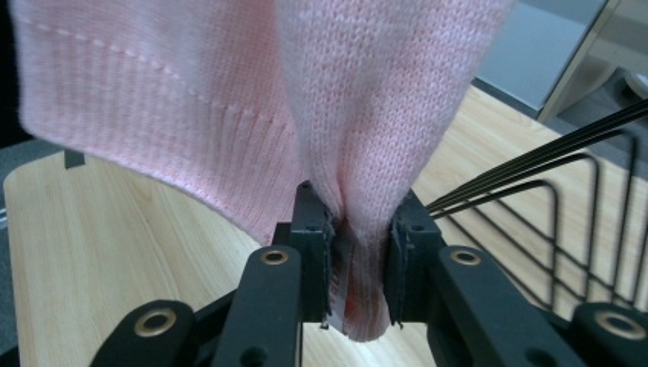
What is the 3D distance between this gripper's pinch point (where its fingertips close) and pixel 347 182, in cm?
2.6

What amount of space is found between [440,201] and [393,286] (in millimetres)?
291

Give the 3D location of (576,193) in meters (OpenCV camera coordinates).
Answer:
(0.282, 0.010, 0.365)

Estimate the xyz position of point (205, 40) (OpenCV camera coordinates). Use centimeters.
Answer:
(-3.6, -4.4, 10.1)

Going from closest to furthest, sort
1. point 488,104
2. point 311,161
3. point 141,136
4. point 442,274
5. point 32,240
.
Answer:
point 442,274
point 311,161
point 141,136
point 32,240
point 488,104

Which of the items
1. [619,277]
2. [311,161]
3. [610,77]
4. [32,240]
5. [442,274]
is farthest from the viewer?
[610,77]

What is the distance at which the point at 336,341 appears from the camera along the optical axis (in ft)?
0.855

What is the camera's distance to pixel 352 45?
2.86 inches

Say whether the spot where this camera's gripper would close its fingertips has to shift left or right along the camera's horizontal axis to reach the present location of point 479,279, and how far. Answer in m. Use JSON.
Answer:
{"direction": "right", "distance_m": 0.021}

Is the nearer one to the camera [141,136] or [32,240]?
[141,136]

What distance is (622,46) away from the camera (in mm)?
1061

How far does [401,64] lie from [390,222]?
0.039 meters

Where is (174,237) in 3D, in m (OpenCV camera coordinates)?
(-0.144, 0.052, 0.322)

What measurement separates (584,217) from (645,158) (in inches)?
51.44

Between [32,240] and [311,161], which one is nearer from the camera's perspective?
[311,161]

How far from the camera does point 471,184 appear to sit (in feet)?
1.216

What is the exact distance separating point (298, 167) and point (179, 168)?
0.050m

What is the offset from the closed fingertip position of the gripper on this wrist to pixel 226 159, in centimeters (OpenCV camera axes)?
(-4.7, -1.8, 1.8)

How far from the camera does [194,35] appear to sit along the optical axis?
106 mm

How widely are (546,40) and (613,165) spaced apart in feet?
3.480

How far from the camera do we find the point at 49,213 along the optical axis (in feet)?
1.111

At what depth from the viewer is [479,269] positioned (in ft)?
0.216

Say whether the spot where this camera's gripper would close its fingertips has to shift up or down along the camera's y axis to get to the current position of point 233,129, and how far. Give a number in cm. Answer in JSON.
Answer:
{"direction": "up", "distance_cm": 2.8}

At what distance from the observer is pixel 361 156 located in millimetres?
83

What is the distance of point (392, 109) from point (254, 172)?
0.070 m

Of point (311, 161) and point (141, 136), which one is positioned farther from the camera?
point (141, 136)

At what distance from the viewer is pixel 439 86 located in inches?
2.89
